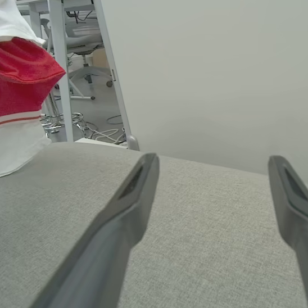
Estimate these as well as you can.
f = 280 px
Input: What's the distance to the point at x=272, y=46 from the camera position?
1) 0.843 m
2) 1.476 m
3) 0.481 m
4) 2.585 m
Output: 3)
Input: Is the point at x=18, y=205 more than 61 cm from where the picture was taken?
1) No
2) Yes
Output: 1)
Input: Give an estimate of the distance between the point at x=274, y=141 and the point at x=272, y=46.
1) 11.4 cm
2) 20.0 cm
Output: 2)
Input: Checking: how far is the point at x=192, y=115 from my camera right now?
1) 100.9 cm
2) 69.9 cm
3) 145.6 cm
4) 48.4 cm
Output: 2)
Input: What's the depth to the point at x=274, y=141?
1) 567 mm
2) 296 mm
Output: 1)
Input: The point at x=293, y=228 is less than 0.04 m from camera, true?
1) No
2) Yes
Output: 1)
